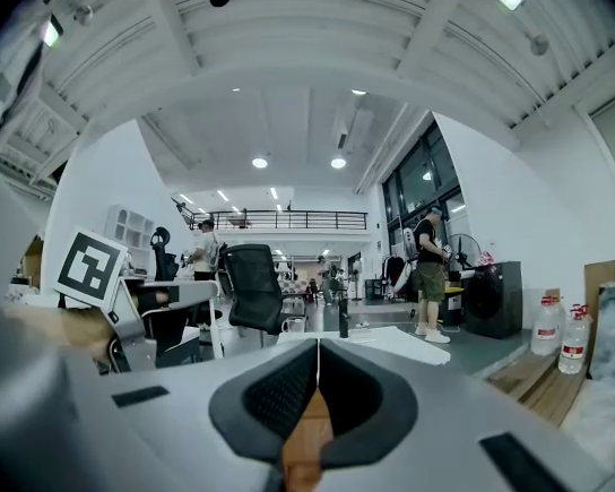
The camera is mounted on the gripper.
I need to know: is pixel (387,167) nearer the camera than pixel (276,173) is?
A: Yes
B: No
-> A: Yes
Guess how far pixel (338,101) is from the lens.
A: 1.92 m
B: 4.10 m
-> B: 4.10 m
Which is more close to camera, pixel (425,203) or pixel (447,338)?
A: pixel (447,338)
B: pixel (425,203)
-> A: pixel (447,338)
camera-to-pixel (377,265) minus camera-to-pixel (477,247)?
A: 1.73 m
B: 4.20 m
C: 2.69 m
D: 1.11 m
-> B: 4.20 m
